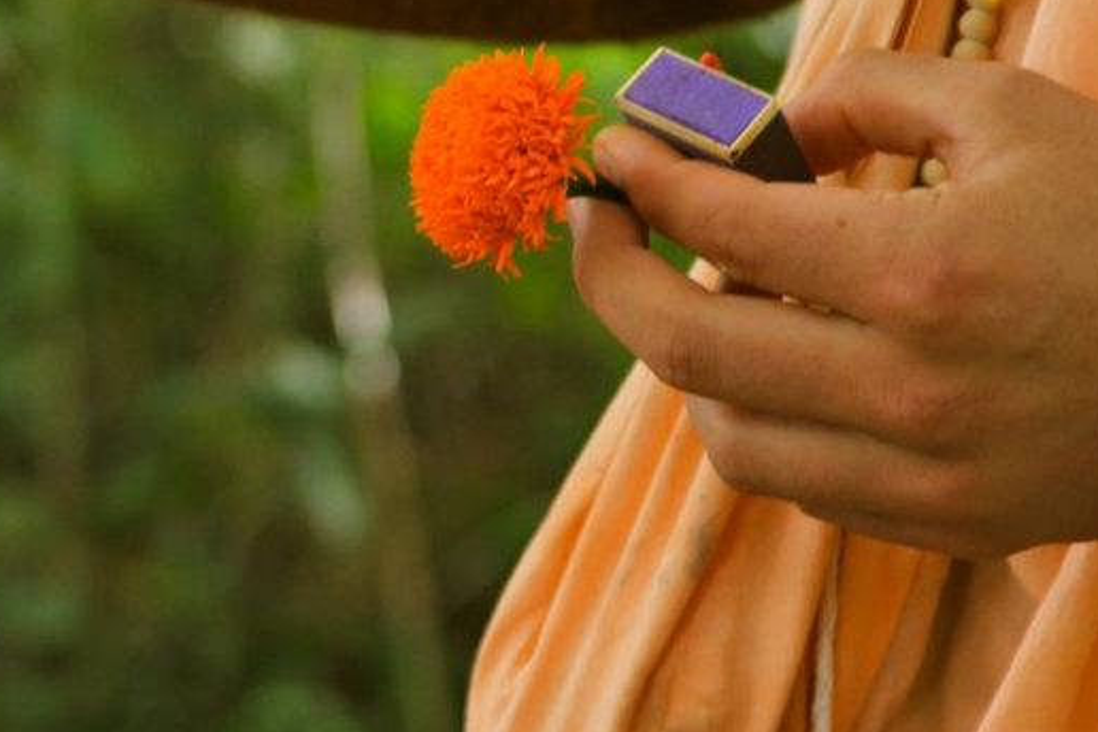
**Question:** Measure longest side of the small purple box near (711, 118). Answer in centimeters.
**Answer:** 5.2 cm

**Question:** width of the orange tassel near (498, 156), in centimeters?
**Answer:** 4.6 cm

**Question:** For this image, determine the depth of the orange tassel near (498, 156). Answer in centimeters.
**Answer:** 89.2 cm

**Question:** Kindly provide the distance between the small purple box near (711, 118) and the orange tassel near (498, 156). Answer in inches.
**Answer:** 2.2 in

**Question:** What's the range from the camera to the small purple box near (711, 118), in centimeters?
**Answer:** 86.8 cm

